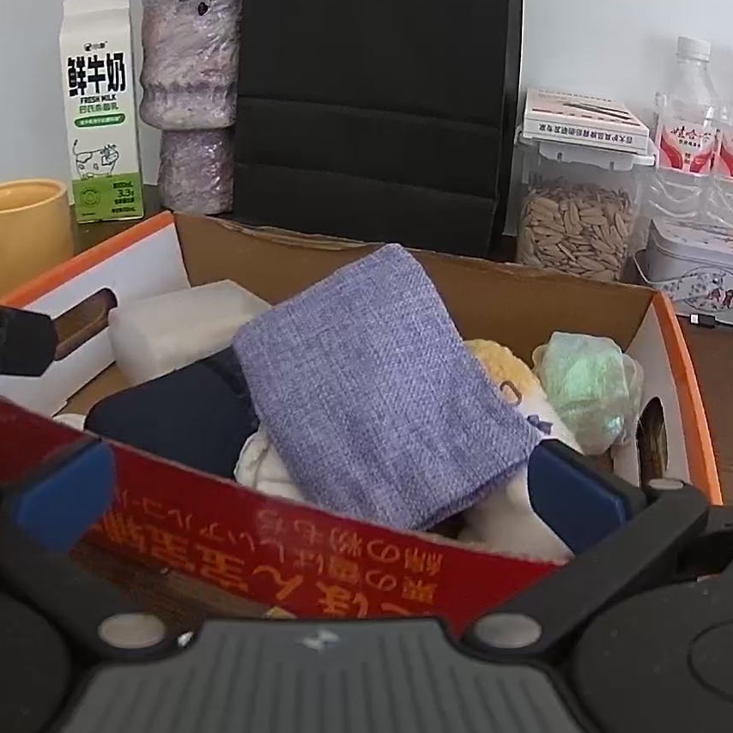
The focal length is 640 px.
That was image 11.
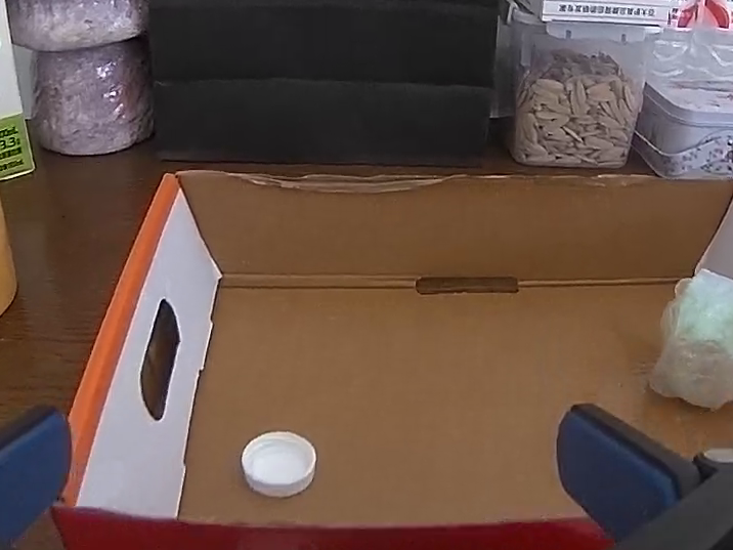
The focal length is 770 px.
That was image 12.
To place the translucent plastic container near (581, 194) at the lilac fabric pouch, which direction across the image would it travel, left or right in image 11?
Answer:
left
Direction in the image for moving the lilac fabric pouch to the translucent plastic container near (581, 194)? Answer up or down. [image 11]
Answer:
up
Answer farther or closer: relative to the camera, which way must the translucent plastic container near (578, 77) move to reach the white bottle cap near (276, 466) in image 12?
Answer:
closer
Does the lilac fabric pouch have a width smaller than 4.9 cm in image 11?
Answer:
no
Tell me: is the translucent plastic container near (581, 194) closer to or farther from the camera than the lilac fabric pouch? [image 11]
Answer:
farther
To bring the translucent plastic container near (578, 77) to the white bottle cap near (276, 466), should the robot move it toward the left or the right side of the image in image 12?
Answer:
left
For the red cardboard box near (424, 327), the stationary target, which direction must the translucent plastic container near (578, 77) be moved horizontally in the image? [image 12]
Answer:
left
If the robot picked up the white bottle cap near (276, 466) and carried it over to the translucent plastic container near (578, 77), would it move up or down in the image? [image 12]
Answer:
up
